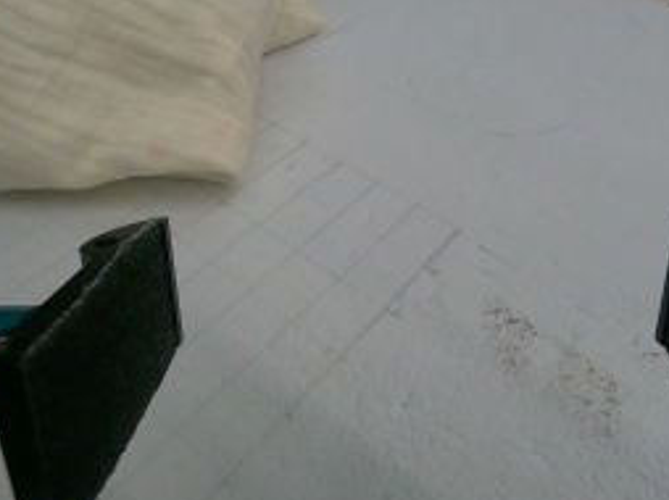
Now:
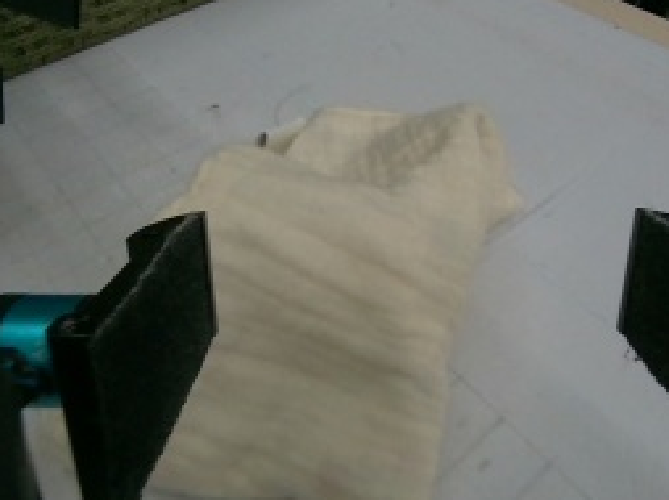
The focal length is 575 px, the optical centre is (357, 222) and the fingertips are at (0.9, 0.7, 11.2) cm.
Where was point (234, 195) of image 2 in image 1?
out of view
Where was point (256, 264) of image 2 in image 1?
out of view
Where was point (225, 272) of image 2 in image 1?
out of view
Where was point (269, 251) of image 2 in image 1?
out of view
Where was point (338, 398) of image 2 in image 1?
[160, 98]
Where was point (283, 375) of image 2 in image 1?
[113, 86]
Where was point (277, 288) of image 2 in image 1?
[100, 5]
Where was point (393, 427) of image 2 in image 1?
[205, 112]
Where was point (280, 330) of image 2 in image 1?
[105, 40]
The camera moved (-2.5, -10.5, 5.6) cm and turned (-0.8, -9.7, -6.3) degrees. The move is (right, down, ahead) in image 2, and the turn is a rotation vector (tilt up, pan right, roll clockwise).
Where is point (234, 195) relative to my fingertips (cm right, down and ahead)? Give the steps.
Match in image 1: out of view, so can't triangulate
Depth by eye ~ 15.8 cm
Right of the camera = (x - centre x) * depth / focal length = (234 - 357) * 15.8 / 575 = -3.4 cm
Down from the camera = (y - centre y) * depth / focal length = (195 - 222) * 15.8 / 575 = -0.7 cm
From the fingertips = (right, down, depth) - fingertips = (-3.4, -0.7, 15.8) - (0.9, 0.7, 11.2) = (-4.3, -1.4, 4.6) cm
Between the fingers? no
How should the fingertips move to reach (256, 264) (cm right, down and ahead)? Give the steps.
Match in image 1: out of view, so can't triangulate
Depth by eye ~ 15.4 cm
Right of the camera = (x - centre x) * depth / focal length = (256 - 357) * 15.4 / 575 = -2.7 cm
Down from the camera = (y - centre y) * depth / focal length = (264 - 222) * 15.4 / 575 = 1.1 cm
From the fingertips = (right, down, depth) - fingertips = (-2.7, 1.1, 15.4) - (0.9, 0.7, 11.2) = (-3.6, 0.4, 4.2) cm
Between the fingers? no
